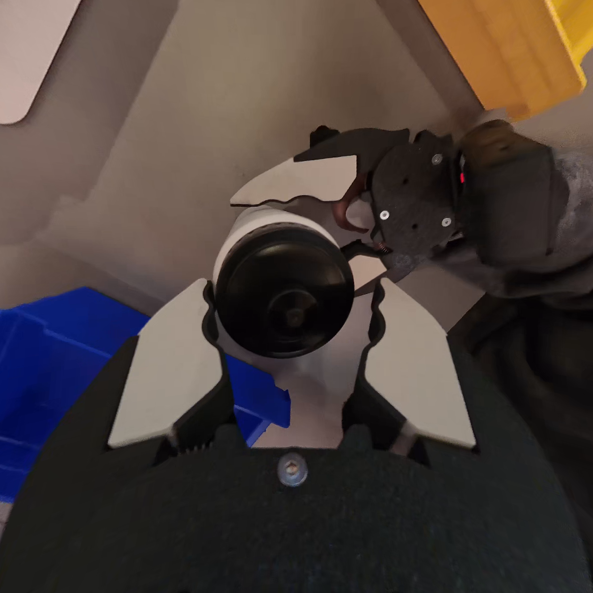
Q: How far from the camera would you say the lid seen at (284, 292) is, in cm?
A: about 10.7 cm
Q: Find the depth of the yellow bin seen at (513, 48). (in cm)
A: about 21.3 cm
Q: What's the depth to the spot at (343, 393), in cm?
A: about 41.1 cm
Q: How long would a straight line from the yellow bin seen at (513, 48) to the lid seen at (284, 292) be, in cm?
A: about 30.4 cm
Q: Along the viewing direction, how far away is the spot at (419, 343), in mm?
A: about 83 mm
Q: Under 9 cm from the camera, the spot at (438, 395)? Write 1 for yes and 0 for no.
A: 1
